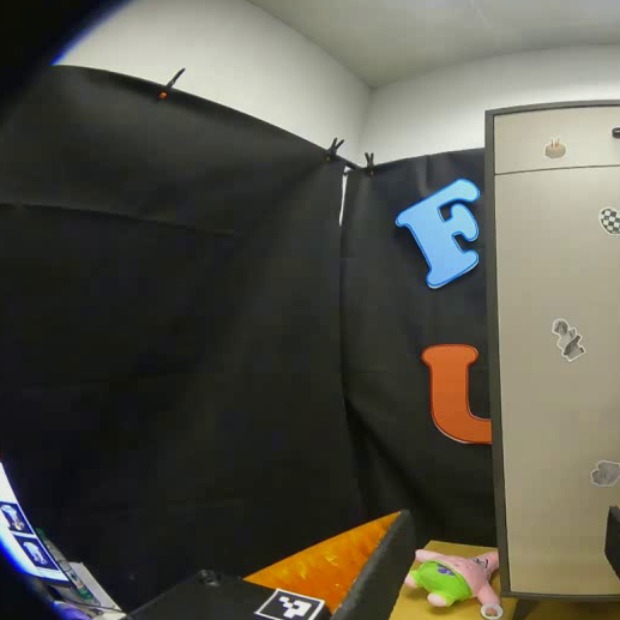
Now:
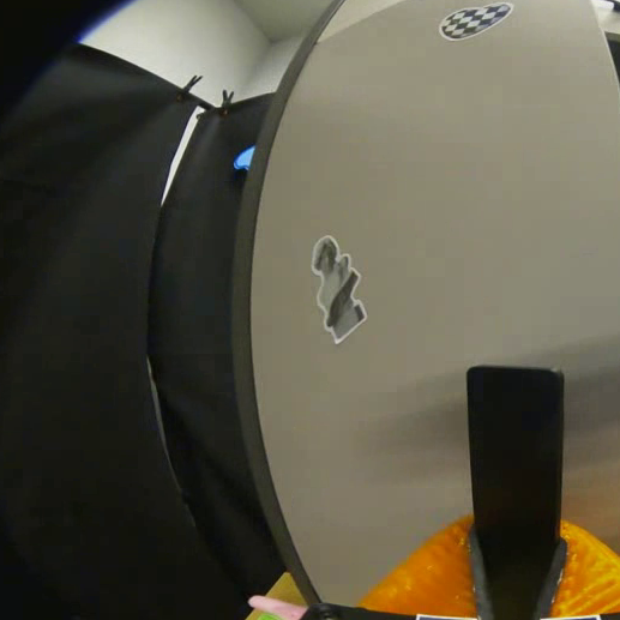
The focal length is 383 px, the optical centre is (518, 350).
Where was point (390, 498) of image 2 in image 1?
[569, 442]
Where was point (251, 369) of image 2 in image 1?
[501, 379]
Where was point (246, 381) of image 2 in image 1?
[497, 385]
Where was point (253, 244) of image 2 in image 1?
[499, 317]
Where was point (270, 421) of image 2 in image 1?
[509, 404]
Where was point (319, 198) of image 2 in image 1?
[533, 295]
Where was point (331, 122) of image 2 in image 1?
[529, 250]
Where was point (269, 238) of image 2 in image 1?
[508, 314]
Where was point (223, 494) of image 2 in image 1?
[391, 476]
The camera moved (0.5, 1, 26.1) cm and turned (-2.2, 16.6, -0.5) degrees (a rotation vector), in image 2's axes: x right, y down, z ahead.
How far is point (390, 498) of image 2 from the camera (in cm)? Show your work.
In image 1: (569, 442)
Lens distortion: too large to triangulate
Depth by eye ≈ 21.4 cm
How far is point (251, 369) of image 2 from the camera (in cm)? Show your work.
In image 1: (501, 379)
Lens distortion: too large to triangulate
Depth by eye ≈ 19.4 cm
